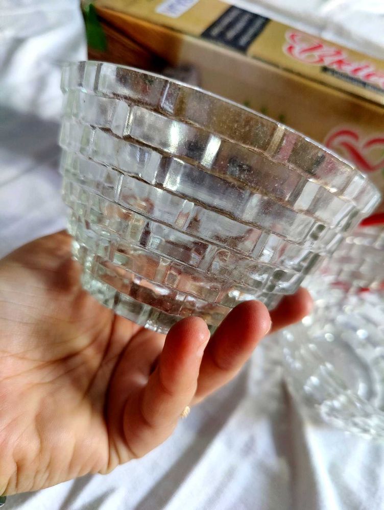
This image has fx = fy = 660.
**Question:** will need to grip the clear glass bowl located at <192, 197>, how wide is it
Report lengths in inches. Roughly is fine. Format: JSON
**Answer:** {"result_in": 4}

